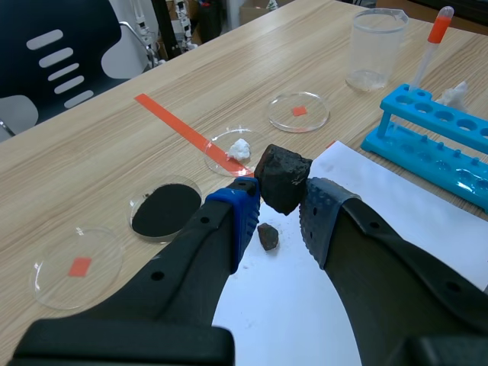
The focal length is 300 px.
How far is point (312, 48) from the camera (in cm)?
56.0
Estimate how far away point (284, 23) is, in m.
0.64
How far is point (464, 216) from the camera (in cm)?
30.4
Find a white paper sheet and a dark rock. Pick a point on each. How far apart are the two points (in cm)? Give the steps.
White paper sheet: at (280, 306), depth ≈ 26.3 cm
Dark rock: at (282, 171), depth ≈ 13.4 cm
Difference across the image ≈ 11.2 cm
Depth difference = 26.3 - 13.4 = 12.9 cm
Distance = √(difference across the image² + depth difference²) = √(11.2² + 12.9²) = 17.1 cm
